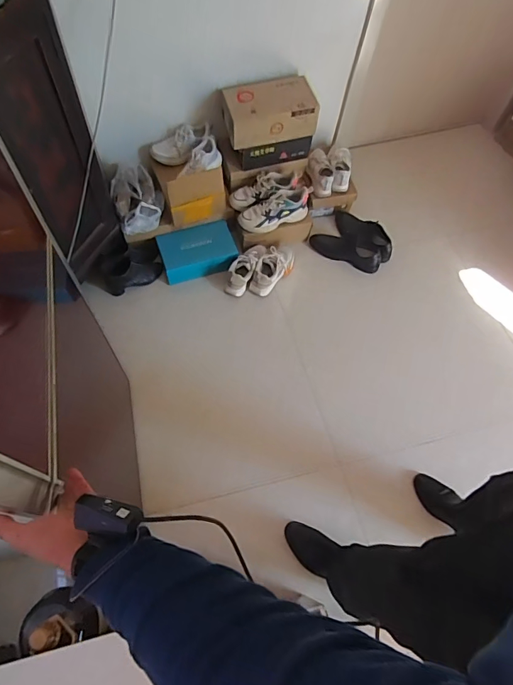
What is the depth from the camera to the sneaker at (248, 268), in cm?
168.0
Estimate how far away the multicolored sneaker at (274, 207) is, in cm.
168.3
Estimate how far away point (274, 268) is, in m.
1.66
